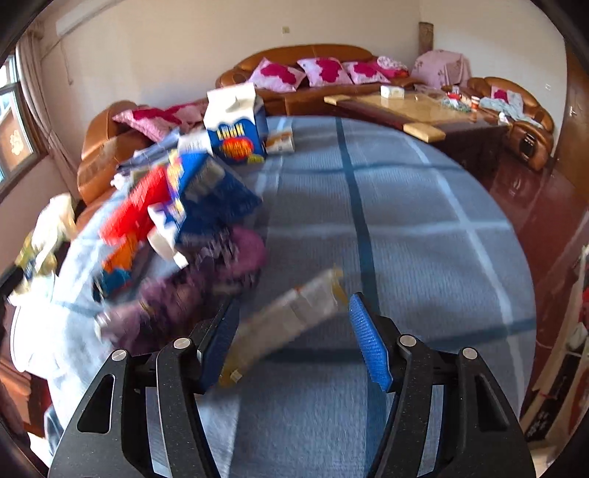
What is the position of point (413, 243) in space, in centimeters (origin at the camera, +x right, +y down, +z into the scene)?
(9.8, 0.2, 16.4)

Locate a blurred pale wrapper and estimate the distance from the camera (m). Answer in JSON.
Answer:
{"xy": [294, 312], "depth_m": 0.133}

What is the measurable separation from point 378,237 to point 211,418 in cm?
17.8

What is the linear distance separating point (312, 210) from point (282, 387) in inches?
6.02

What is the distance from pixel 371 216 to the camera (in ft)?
0.637

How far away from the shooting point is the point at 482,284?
12.4 cm

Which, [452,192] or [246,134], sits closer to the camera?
[452,192]

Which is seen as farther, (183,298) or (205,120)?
(205,120)

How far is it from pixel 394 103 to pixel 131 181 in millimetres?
1307

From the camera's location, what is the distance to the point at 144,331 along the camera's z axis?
3.72 inches

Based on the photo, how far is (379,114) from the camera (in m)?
0.906

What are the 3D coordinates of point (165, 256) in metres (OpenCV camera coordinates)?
(-0.099, 0.012, 0.160)

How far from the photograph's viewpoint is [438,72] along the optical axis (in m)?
1.988

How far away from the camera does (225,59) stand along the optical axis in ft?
5.930

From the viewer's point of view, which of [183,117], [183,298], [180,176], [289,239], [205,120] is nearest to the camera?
[183,298]

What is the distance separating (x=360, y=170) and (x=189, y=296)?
0.219 m

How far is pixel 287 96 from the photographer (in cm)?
157.1

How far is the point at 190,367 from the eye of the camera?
2.51 inches
